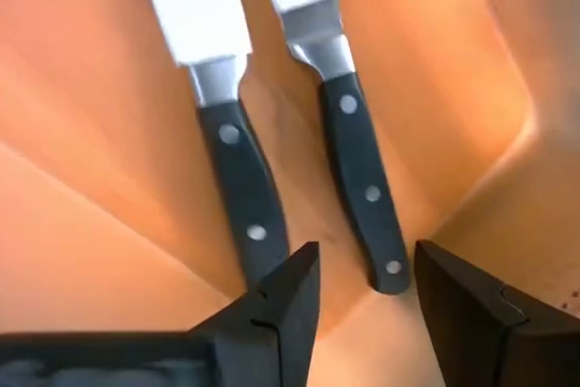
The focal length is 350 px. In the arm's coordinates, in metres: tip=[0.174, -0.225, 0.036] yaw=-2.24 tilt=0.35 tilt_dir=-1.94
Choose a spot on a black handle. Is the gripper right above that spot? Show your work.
Black handle: pixel (356, 160)
Spot straight below the gripper: (329, 211)
Error right in the picture ≈ 0.008 m
Error up in the picture ≈ 0.024 m
Picture right, in the arm's axes = (cos(yaw), sin(yaw)) = (cos(-2.24), sin(-2.24)) = (-0.620, -0.784)
Picture up, in the arm's axes = (-sin(yaw), cos(yaw)) = (0.784, -0.620)
Move = error right × picture right + error up × picture up = 0.008 × (-0.620, -0.784) + 0.024 × (0.784, -0.620) = (0.014, -0.021) m
Goal = tip + move = (0.174, -0.225) + (0.014, -0.021) = (0.188, -0.246) m
Length of the move = √(0.014² + (-0.021)²) = 0.025 m
Lined up (within 0.02 m)? 0.025 ≥ 0.02, so no
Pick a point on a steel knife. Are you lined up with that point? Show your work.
Steel knife: pixel (309, 16)
Spot straight below the gripper: (329, 211)
Error right in the picture ≈ -0.010 m
Error up in the picture ≈ 0.075 m
Picture right, in the arm's axes = (cos(yaw), sin(yaw)) = (cos(-2.24), sin(-2.24)) = (-0.620, -0.784)
Picture up, in the arm's axes = (-sin(yaw), cos(yaw)) = (0.784, -0.620)
Move = error right × picture right + error up × picture up = -0.010 × (-0.620, -0.784) + 0.075 × (0.784, -0.620) = (0.065, -0.039) m
Goal = tip + move = (0.174, -0.225) + (0.065, -0.039) = (0.239, -0.264) m
Length of the move = √(0.065² + (-0.039)²) = 0.076 m
Lined up (within 0.02 m)? 0.076 ≥ 0.02, so no
